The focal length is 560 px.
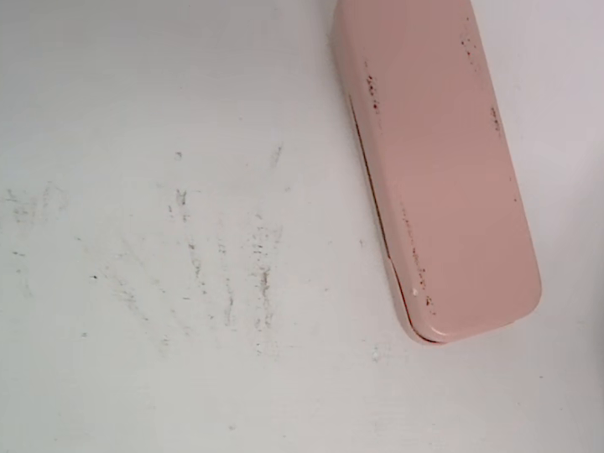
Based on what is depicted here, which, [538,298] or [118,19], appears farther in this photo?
[118,19]

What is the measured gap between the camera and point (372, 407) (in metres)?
0.271

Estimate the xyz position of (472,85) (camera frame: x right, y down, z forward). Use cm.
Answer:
(8.5, -6.4, 28.0)

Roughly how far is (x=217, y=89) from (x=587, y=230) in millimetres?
208

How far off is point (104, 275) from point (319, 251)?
0.091m

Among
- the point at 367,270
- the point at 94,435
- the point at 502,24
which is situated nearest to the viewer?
the point at 94,435

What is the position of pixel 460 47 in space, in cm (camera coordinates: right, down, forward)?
(7.9, -8.1, 28.3)

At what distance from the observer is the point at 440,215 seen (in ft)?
0.871

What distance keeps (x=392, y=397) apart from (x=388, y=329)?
0.032 meters

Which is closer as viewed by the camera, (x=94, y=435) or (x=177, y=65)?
(x=94, y=435)

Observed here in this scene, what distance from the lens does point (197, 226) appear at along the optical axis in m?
0.280

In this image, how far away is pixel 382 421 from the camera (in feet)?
0.886

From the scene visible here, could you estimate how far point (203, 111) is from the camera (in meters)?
0.291

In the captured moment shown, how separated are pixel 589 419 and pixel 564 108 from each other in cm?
17.1

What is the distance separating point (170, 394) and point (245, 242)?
72 millimetres

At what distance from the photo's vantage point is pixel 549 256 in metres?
0.299

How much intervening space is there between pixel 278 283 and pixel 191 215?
0.154 ft

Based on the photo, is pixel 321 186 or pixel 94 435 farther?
pixel 321 186

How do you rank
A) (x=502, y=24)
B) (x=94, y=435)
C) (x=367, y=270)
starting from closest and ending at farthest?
(x=94, y=435) < (x=367, y=270) < (x=502, y=24)

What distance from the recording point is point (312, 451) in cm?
26.4

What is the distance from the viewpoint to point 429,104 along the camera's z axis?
275 millimetres

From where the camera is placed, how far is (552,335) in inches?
11.40

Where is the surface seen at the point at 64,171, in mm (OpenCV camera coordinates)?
(-94, -18, 278)
